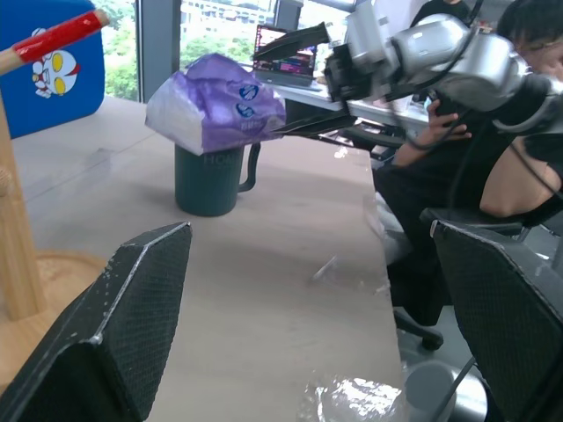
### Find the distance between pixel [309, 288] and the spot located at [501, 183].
26 inches

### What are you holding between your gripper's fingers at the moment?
Nothing; the two black fingers are apart with nothing between them.

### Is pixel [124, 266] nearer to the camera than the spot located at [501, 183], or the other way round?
pixel [124, 266]

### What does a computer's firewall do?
Filters network traffic to block unwanted connections

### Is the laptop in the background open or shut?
The laptop is open, with its screen lit.

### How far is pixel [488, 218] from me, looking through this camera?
31 inches

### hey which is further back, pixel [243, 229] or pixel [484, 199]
pixel [484, 199]

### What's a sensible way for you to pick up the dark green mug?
Grip its handle, keeping it upright

